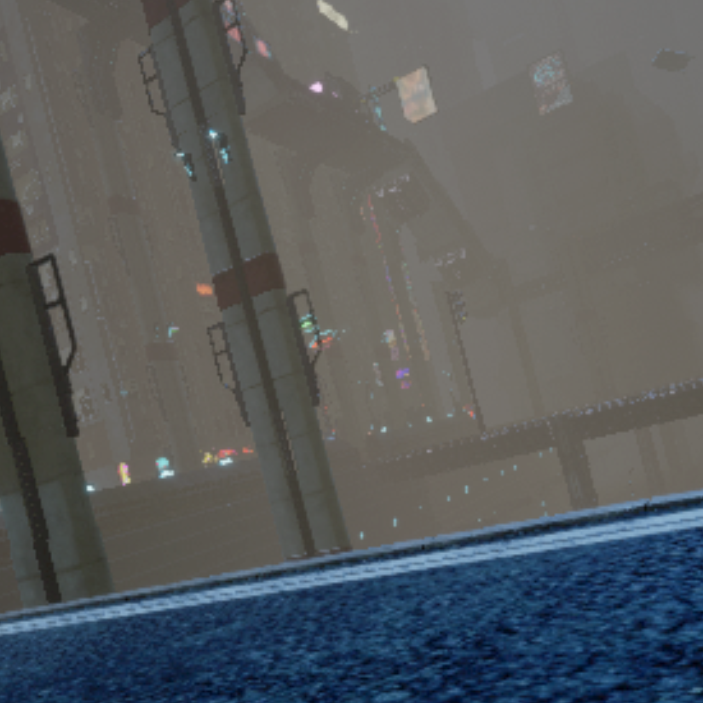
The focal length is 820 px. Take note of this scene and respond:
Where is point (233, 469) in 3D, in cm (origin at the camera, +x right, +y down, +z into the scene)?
(-671, 667, 4492)

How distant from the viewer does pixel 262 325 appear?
24.9m

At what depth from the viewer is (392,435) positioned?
66785 millimetres

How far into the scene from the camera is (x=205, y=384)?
6296 centimetres

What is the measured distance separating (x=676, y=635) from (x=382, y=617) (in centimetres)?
127

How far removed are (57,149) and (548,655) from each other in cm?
5718

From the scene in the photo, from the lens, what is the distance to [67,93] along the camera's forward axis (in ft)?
187

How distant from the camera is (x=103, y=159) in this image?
1935 inches

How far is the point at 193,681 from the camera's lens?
2777 millimetres

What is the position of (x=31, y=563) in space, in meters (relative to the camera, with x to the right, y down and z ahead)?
(-6.33, 4.18, 14.94)

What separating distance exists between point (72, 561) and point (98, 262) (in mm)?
42736

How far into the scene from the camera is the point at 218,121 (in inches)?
1011

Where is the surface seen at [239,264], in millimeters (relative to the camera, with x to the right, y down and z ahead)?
(-3556, -2487, 25206)

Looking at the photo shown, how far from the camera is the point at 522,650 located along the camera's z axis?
235cm

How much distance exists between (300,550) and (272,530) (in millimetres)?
21425

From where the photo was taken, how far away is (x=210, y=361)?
6300 centimetres

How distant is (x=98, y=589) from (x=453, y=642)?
13403 millimetres
